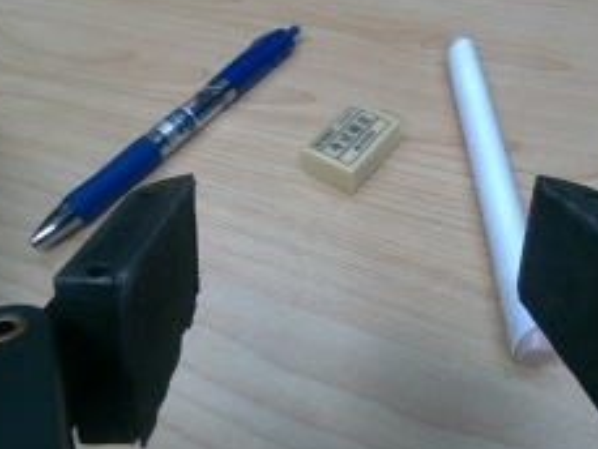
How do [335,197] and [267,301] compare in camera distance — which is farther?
[335,197]

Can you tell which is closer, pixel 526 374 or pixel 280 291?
pixel 526 374

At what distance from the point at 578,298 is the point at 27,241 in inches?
6.87

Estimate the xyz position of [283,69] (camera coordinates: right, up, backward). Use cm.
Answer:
(-0.7, 6.9, -25.0)

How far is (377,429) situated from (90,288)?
0.339ft

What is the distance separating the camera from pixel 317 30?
269mm

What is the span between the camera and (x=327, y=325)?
0.169 meters

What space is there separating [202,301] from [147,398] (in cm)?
10.0

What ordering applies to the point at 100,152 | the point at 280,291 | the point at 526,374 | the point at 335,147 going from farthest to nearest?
the point at 100,152
the point at 335,147
the point at 280,291
the point at 526,374

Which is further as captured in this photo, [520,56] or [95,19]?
[95,19]

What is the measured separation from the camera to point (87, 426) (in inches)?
2.96

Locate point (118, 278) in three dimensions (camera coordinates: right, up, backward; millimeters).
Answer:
(-22, -6, -69)

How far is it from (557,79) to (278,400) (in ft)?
0.582

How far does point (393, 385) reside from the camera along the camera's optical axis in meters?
0.157

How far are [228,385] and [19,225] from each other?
9.9cm

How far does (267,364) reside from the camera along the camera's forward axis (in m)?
0.162

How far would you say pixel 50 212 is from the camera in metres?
0.203

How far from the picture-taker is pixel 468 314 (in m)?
0.169

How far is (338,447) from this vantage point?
0.147m

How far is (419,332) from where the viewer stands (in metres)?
0.166

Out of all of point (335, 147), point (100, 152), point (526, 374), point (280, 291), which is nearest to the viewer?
point (526, 374)

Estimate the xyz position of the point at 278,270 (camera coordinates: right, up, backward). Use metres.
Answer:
(-0.007, -0.014, -0.182)

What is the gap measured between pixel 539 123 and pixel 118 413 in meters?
0.197
